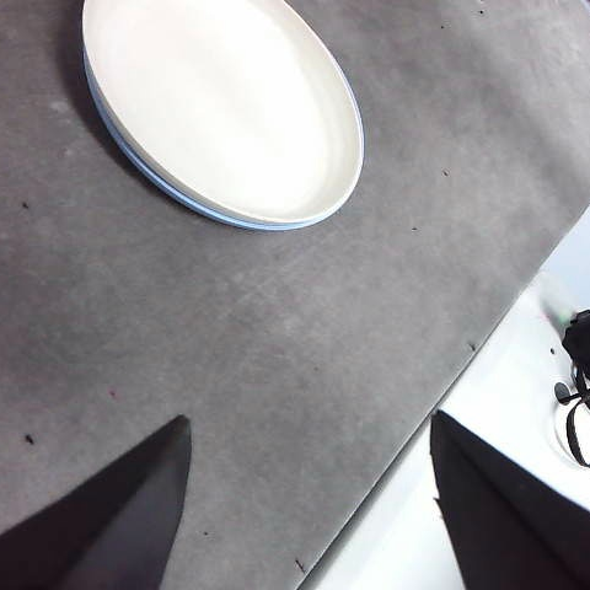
Gripper needs to go left or right to reach the white plate at 224,105?
left
Gripper needs to go left or right to reach the blue plate at 144,169?
left
What's the remaining forward stroke to the white plate at 224,105? Round it.
about 31 cm
Homework: in the wrist camera image, how far above or below the gripper axis is the white plate at 224,105? Round it.
up 6 cm
Compute the distance along the gripper's forward axis from the finger tips to the blue plate at 144,169. Round it.
about 23 cm
